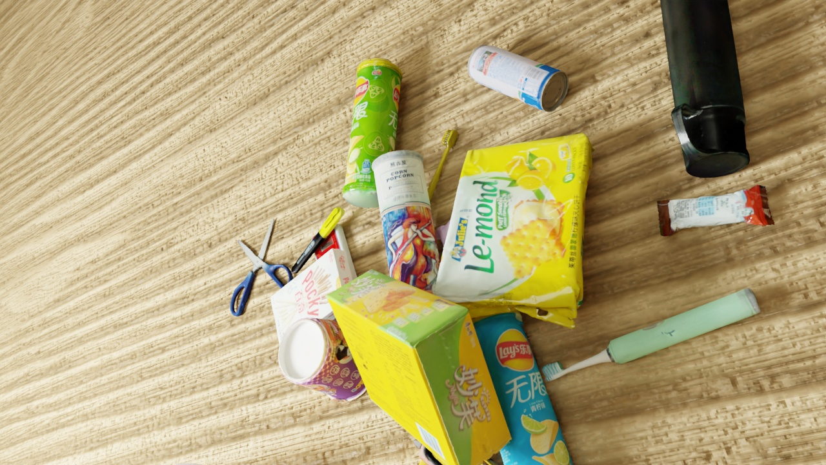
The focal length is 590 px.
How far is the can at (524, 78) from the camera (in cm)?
78.2
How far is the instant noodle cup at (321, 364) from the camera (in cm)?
78.3
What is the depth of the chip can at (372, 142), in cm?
87.9
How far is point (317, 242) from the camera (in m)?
0.880
